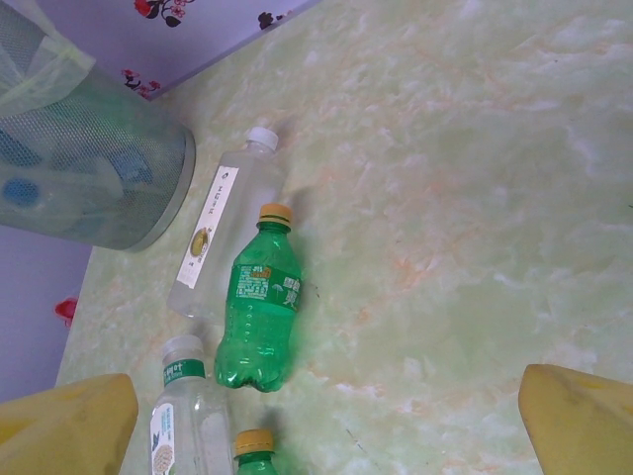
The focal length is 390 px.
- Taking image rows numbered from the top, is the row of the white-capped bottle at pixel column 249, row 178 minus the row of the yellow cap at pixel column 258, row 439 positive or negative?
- Negative
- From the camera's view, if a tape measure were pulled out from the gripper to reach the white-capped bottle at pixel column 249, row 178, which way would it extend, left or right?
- Left
